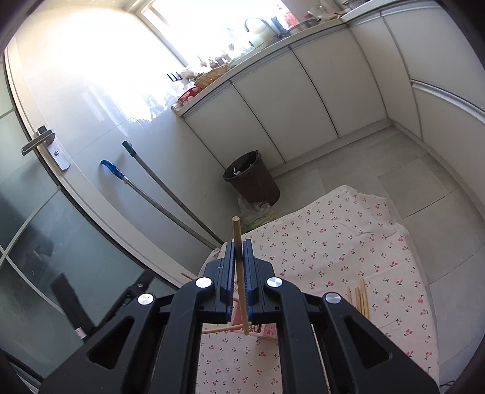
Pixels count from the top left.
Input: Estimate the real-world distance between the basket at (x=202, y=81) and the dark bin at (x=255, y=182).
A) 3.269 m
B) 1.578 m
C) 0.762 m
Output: C
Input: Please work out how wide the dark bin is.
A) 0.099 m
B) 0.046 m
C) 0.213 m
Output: C
